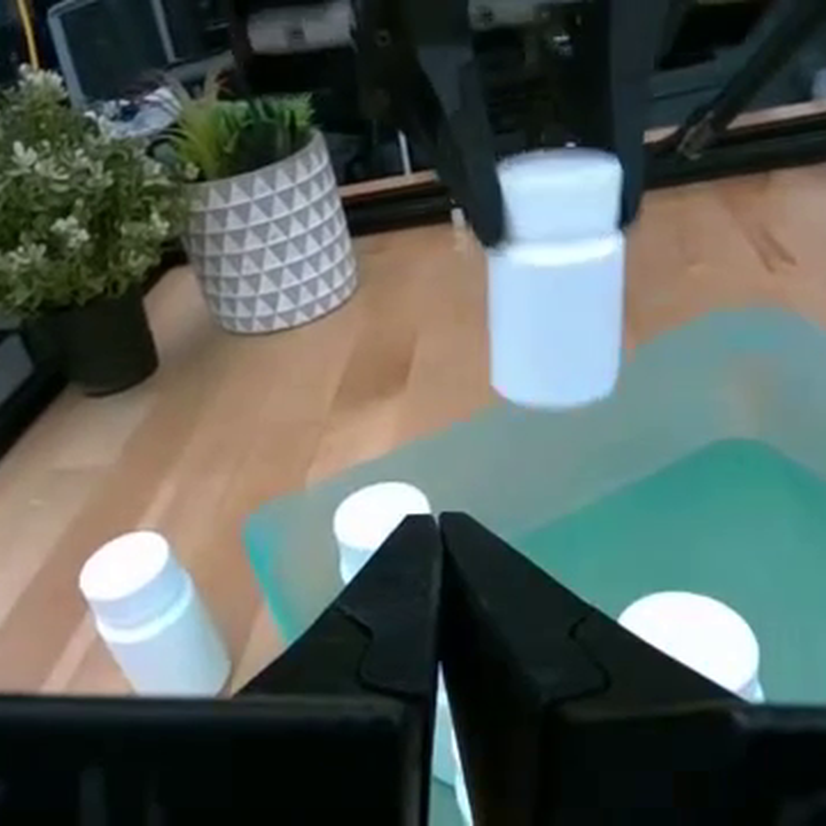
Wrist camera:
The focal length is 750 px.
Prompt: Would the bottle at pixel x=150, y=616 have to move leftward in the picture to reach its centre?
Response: no

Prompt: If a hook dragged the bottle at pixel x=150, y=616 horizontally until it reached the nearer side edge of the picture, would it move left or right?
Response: left

